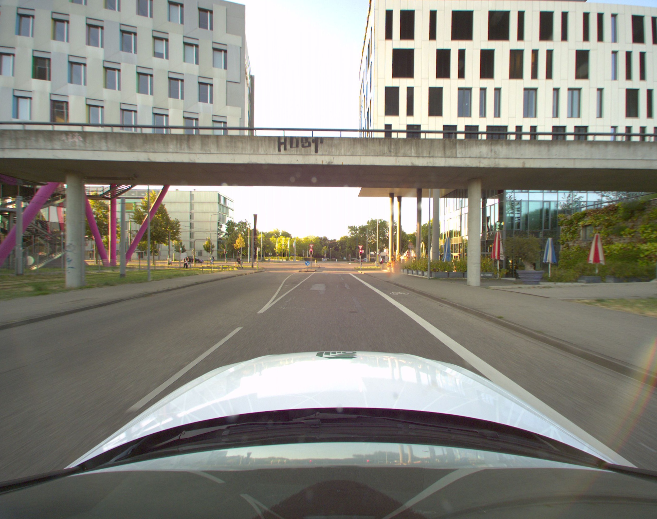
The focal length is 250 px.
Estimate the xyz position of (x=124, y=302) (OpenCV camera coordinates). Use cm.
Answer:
(-811, 171, 954)

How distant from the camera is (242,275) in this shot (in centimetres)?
2625

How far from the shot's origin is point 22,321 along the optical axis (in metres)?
6.30

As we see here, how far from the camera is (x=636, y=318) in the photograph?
17.8 ft

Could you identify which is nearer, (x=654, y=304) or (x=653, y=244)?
(x=654, y=304)

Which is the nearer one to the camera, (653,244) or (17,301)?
(17,301)

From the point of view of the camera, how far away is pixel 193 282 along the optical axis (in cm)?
1706

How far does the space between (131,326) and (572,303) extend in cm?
1198

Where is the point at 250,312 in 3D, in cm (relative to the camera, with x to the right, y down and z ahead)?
(-241, 157, 715)

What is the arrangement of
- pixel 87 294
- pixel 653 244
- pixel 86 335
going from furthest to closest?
pixel 653 244 → pixel 87 294 → pixel 86 335

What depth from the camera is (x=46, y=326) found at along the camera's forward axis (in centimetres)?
612

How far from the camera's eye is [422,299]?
9149mm

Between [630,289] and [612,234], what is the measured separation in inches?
509

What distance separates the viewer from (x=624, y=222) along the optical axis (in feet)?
58.5

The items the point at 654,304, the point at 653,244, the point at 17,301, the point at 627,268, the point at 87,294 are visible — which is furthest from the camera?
the point at 653,244

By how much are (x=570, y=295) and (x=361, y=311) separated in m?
7.61

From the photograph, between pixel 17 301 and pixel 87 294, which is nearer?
pixel 17 301

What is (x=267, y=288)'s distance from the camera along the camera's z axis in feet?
45.0

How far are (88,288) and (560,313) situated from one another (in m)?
19.0

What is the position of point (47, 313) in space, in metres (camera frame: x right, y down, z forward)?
(-8.20, 1.58, 7.06)

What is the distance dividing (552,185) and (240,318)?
17.6 meters

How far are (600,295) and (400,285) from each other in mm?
7507

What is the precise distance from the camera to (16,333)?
17.9 ft
